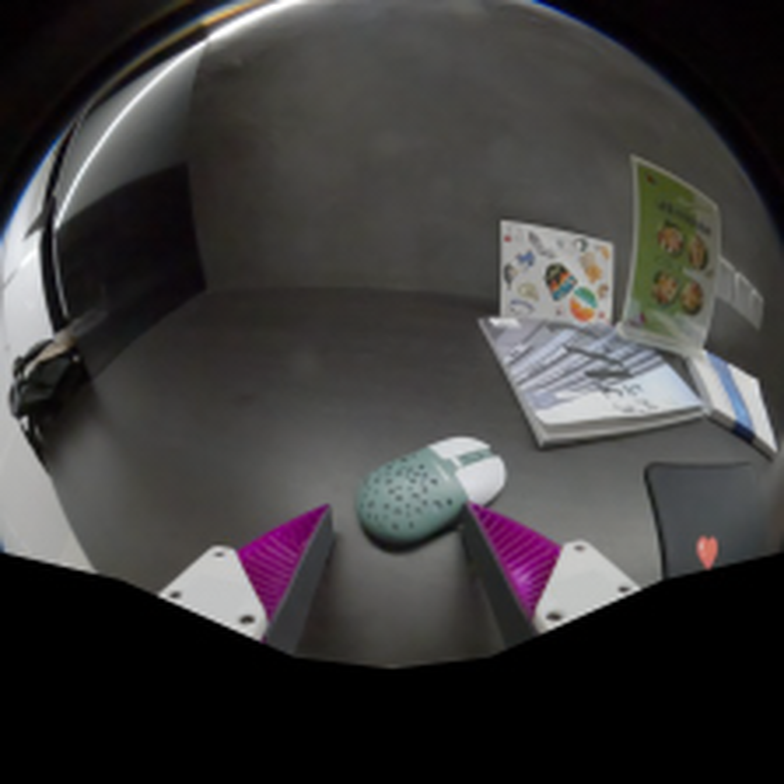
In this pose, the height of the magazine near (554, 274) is 5.6 in.
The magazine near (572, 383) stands 1.1 in high.
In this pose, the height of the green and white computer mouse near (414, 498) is 1.5 in.
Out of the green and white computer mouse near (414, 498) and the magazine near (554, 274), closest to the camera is the green and white computer mouse.
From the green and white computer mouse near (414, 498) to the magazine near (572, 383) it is 9.0 in.
